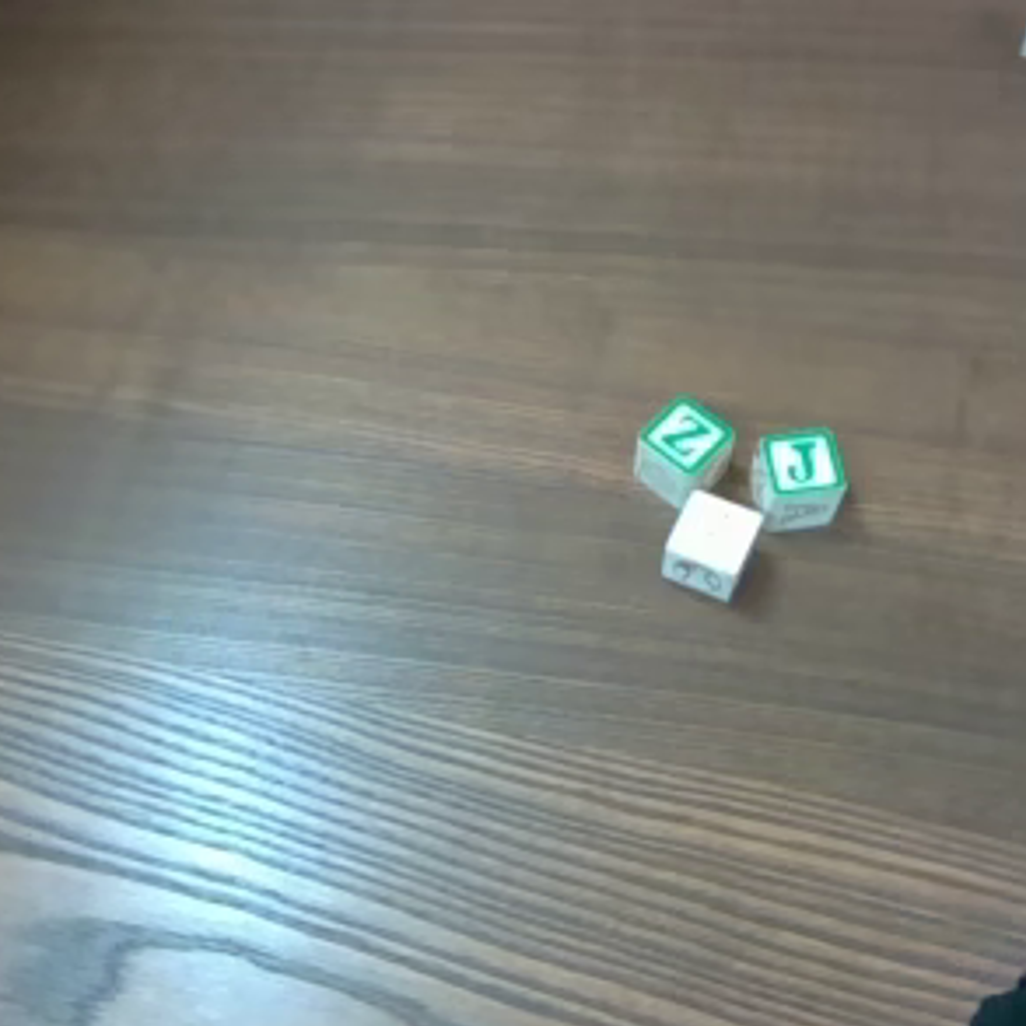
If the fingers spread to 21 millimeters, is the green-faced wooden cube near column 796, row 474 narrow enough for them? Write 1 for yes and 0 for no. 0
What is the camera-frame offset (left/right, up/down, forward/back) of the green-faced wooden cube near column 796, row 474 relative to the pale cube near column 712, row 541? Right 36 millimeters / up 28 millimeters / forward 9 millimeters.
